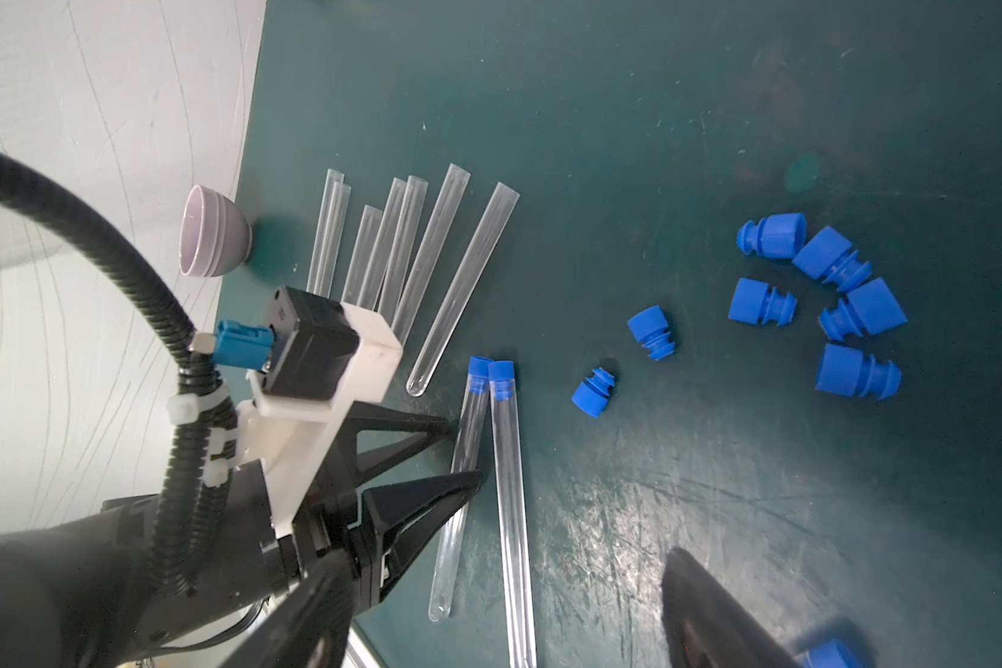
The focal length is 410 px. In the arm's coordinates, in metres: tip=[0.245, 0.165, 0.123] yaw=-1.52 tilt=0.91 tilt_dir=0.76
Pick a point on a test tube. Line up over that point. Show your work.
Test tube: pixel (504, 197)
Spot straight below the gripper: (669, 505)
Error right in the image ≈ -0.091 m
Error up in the image ≈ 0.169 m
Image right, in the arm's axes = (cos(yaw), sin(yaw)) = (cos(-1.52), sin(-1.52)) = (0.051, -0.999)
Image up, in the arm's axes = (-sin(yaw), cos(yaw)) = (0.999, 0.051)
Move = error right × image right + error up × image up = -0.091 × (0.051, -0.999) + 0.169 × (0.999, 0.051) = (0.164, 0.100) m
Target = tip + move = (0.245, 0.165) + (0.164, 0.100) = (0.409, 0.265) m
Length of the move = √(0.164² + 0.100²) = 0.192 m
Lined up before moving (within 0.02 m)? 0.192 ≥ 0.02, so no
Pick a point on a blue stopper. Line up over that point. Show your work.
Blue stopper: pixel (772, 238)
Spot straight below the gripper: (669, 505)
Error right in the image ≈ 0.051 m
Error up in the image ≈ 0.099 m
Image right, in the arm's axes = (cos(yaw), sin(yaw)) = (cos(-1.52), sin(-1.52)) = (0.051, -0.999)
Image up, in the arm's axes = (-sin(yaw), cos(yaw)) = (0.999, 0.051)
Move = error right × image right + error up × image up = 0.051 × (0.051, -0.999) + 0.099 × (0.999, 0.051) = (0.102, -0.046) m
Target = tip + move = (0.245, 0.165) + (0.102, -0.046) = (0.347, 0.119) m
Length of the move = √(0.102² + (-0.046)²) = 0.112 m
Lined up before moving (within 0.02 m)? 0.112 ≥ 0.02, so no
